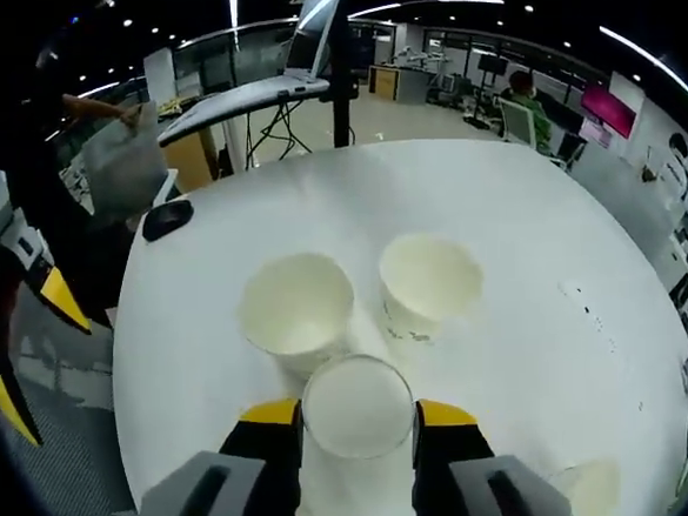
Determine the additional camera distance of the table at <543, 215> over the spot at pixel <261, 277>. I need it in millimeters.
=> The table at <543, 215> is 203 millimeters farther back.
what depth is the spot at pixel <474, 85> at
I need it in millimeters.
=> Close to 3408 millimeters.
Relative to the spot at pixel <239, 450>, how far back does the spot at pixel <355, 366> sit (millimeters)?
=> About 45 millimeters further away.
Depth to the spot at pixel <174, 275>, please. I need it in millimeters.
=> I'd say 263 millimeters.
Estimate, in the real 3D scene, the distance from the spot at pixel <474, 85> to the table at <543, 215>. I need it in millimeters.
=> 4964 millimeters
